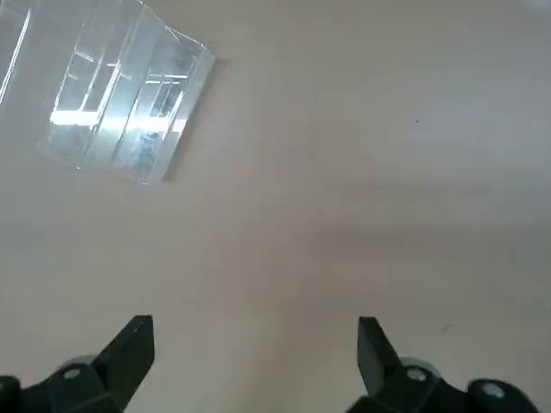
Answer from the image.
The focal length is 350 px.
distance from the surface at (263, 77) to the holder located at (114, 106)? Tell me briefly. About 26.4 cm.
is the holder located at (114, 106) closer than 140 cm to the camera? Yes
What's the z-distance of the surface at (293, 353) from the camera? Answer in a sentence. It's roughly 67.0 cm from the lens.
